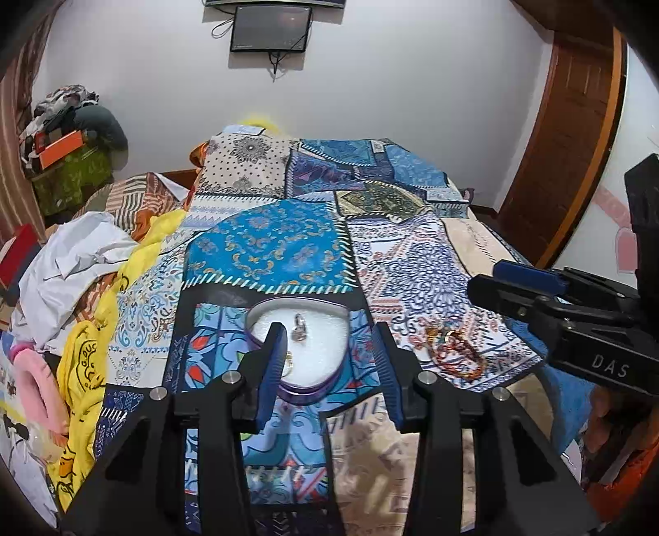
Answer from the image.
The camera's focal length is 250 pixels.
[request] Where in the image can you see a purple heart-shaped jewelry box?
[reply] [303, 390]
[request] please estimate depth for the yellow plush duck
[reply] I don't see a yellow plush duck.
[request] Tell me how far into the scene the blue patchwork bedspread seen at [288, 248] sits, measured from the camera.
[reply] About 0.34 m
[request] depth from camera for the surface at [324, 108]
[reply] About 1.27 m
